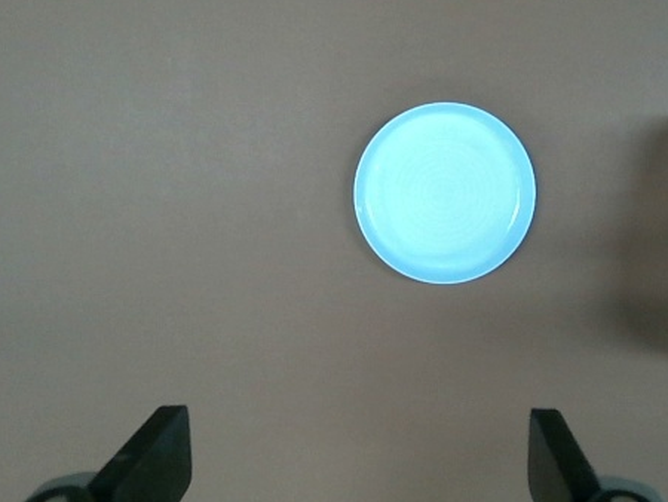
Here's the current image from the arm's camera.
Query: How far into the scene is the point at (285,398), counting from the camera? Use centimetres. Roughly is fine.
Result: 64 centimeters.
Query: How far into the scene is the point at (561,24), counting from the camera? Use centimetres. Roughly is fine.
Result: 56 centimeters.
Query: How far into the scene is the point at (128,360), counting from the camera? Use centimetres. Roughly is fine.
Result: 66 centimeters.
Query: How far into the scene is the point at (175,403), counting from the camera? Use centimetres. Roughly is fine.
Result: 66 centimeters.
